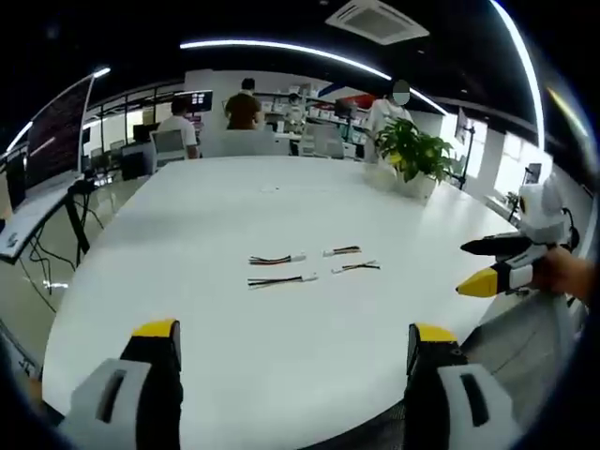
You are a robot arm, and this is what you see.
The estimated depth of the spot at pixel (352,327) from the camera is 8.7 in.
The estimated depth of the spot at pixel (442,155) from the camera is 22.7 in.
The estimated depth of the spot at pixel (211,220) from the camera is 16.0 in.
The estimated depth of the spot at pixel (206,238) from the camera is 13.7 in.
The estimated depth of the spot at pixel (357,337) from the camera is 8.2 in.
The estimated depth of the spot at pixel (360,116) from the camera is 197.5 in.
